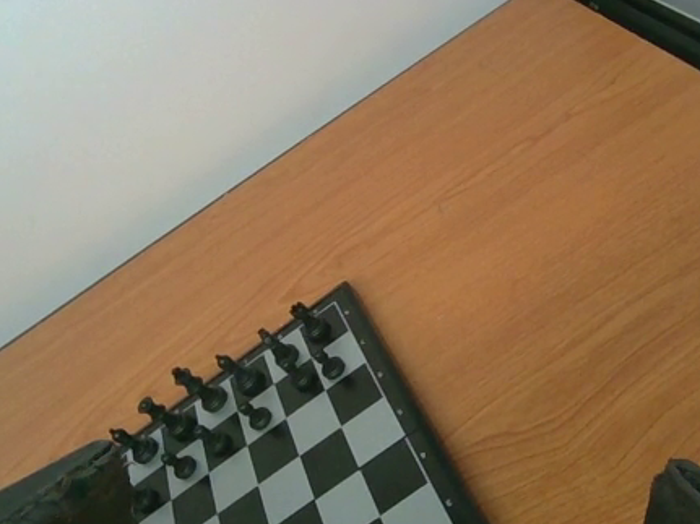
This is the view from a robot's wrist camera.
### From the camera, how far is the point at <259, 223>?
~0.60m

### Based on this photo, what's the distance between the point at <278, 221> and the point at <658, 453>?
~0.38m

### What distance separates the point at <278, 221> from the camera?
~0.59m

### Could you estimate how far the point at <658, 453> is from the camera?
~0.30m

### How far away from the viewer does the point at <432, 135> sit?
~0.55m

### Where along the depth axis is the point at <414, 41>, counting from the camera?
~0.65m

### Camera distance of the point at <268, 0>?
~0.59m

